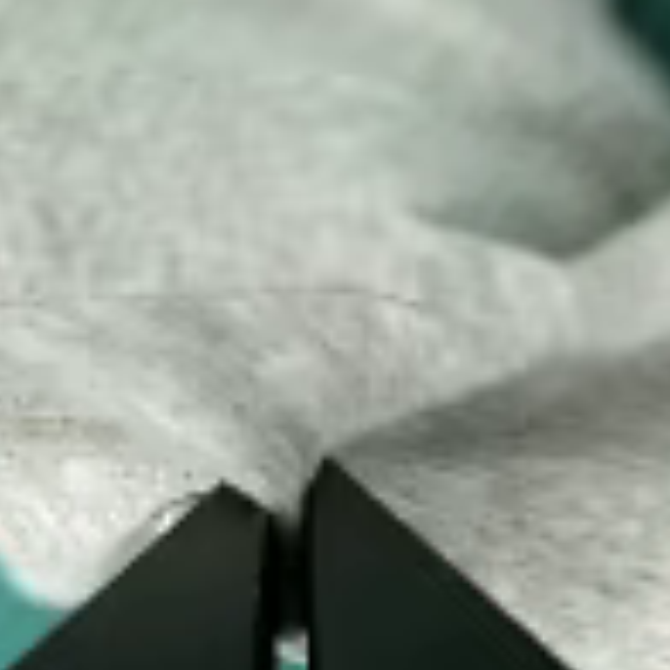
### From where the camera is, is the point at (358,543) the more distant one compared to the point at (160,659)?
yes

### Determine whether the point at (324,536) is located at a distance greater than 9.5 centimetres from the camera.
yes

### How far does the camera sit from the point at (406,646)? Write numbers in words.
twelve centimetres

### I need the actual distance from the point at (358,543) to the point at (406,646), not the on-screen one. Write numbers in words.
two centimetres

### Please report the distance between the lens and the point at (167,564). Write numbers in words.
fourteen centimetres

### Taking depth into account, what's the distance between the point at (167,564) and the point at (160,659)? Write numbers in words.
two centimetres

